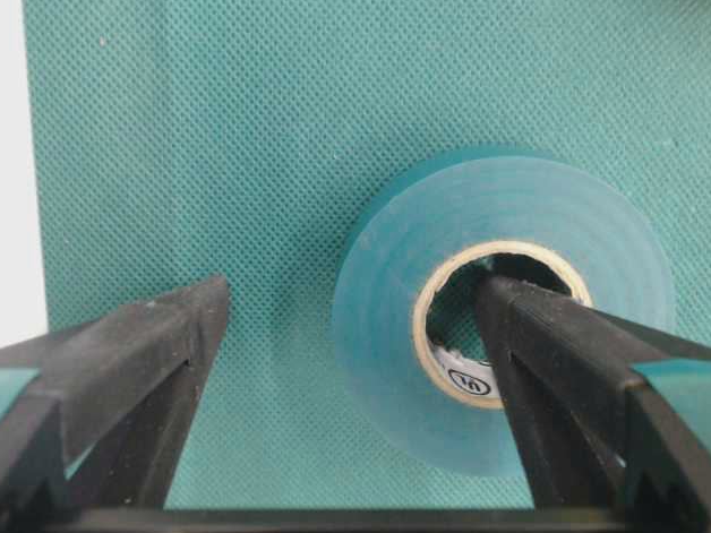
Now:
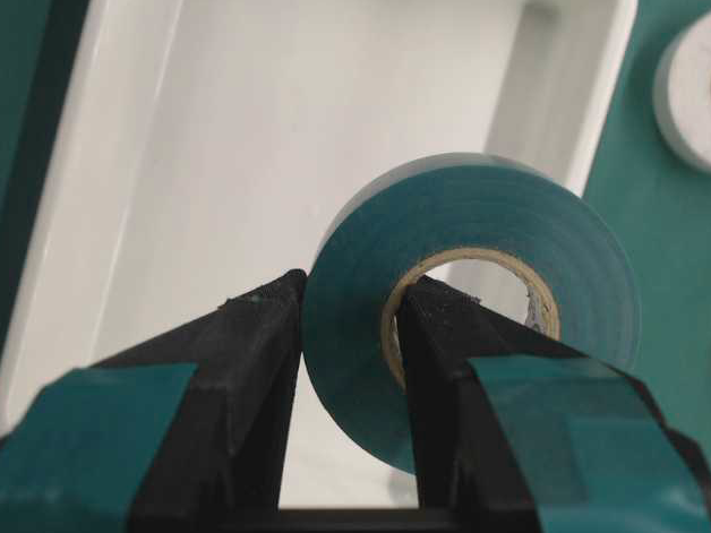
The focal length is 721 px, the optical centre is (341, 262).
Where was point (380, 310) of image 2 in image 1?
moved
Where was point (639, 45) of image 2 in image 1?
out of view
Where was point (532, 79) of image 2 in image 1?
out of view
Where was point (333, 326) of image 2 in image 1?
moved
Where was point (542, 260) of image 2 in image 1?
moved
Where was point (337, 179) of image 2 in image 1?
out of view
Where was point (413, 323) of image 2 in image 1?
on the gripper
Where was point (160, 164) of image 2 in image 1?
out of view
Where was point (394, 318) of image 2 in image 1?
moved
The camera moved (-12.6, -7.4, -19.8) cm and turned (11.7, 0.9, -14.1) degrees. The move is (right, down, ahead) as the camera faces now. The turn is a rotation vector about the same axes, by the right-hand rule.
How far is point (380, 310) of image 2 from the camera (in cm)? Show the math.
Match in image 1: it moved, so can't triangulate
Estimated depth ≈ 14.6 cm
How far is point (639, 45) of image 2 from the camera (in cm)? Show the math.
Match in image 1: out of view, so can't triangulate
Estimated depth ≈ 34.3 cm
